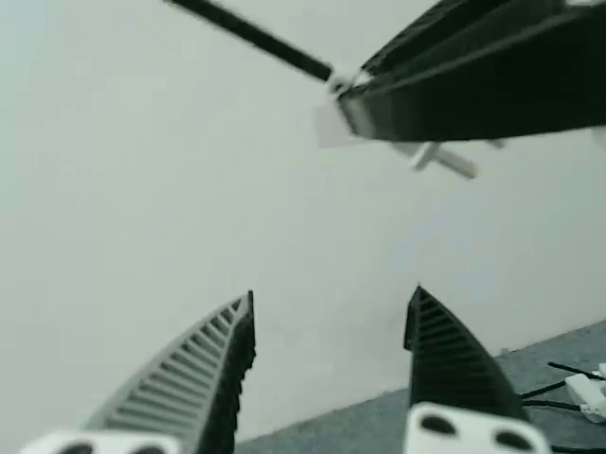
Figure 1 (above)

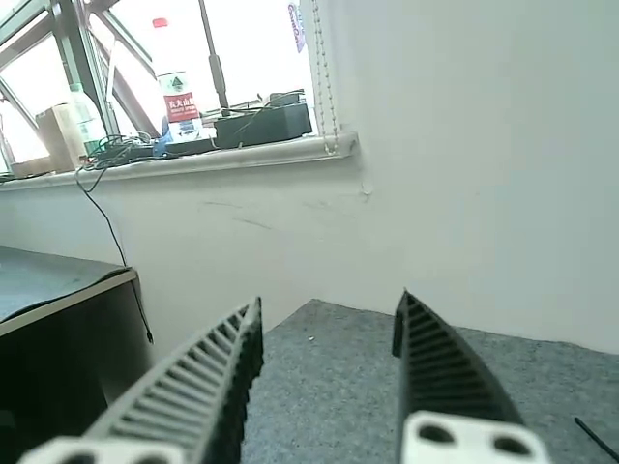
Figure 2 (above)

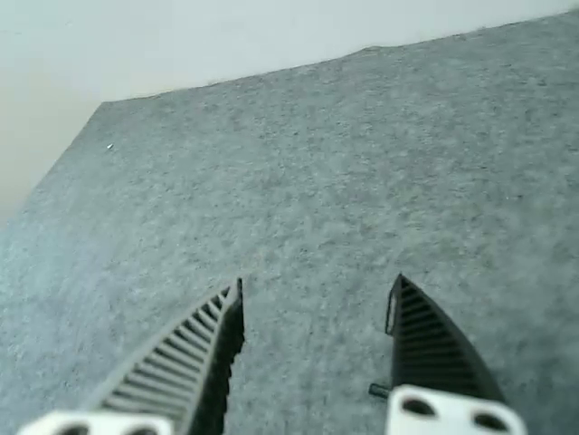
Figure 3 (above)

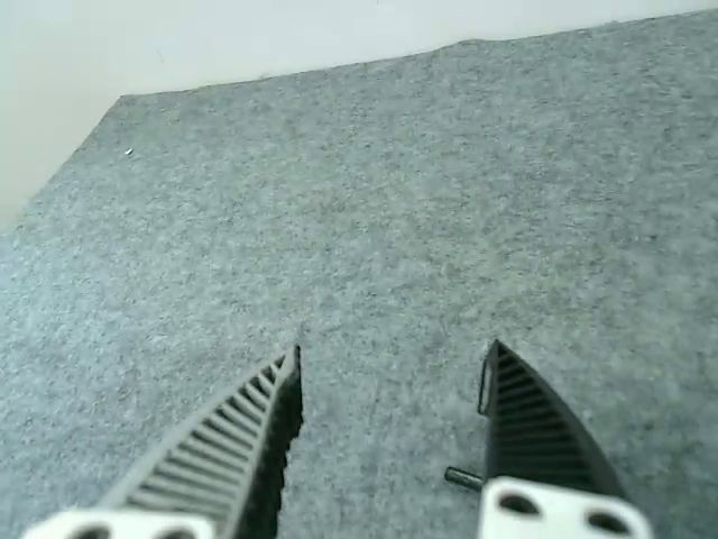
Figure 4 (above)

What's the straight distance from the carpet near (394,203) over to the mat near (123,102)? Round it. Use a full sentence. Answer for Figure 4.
The Euclidean distance from the carpet near (394,203) to the mat near (123,102) measures 0.38 m.

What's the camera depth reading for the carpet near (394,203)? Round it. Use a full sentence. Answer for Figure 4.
The range from the camera to the carpet near (394,203) is 0.32 m.

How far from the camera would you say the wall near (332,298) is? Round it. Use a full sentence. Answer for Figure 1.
The distance from the camera to the wall near (332,298) is 0.54 m.

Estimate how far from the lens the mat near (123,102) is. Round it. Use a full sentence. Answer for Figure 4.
The camera's distance to the mat near (123,102) comes out to 0.54 m.

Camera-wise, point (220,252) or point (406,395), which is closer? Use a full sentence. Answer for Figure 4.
In the depth comparison of point (220,252) and point (406,395), the closer one is point (406,395).

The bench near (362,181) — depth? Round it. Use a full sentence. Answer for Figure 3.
The bench near (362,181) has a depth from the camera of 0.31 m.

